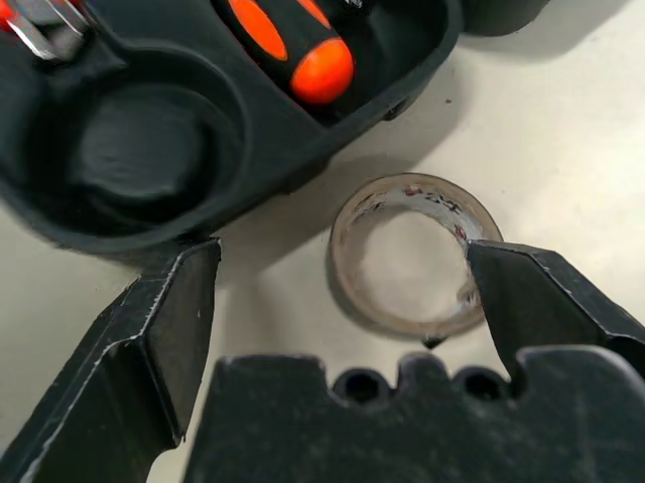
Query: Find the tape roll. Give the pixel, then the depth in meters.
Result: x=418, y=251, 0.129 m
